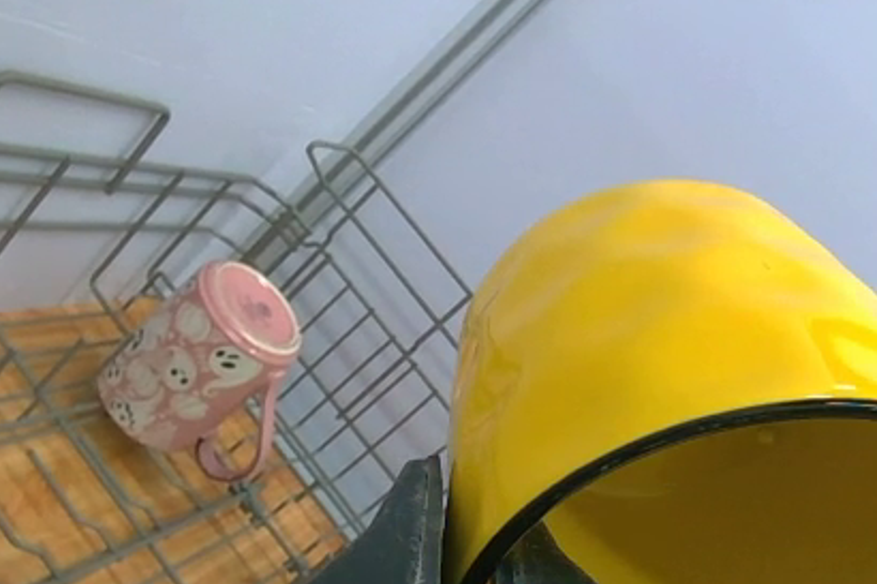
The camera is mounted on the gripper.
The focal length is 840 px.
the depth move for the yellow cup @ column 715, row 403 to reach the handle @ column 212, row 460, relative to the camera, is farther
The depth of the yellow cup @ column 715, row 403 relative to the pink cup @ column 217, row 347, from the camera's perspective: closer.
In the photo, the yellow cup @ column 715, row 403 appears, relative to the handle, more to the right.
The way the pink cup @ column 217, row 347 must go, vertically in the frame, to land at the handle is down.
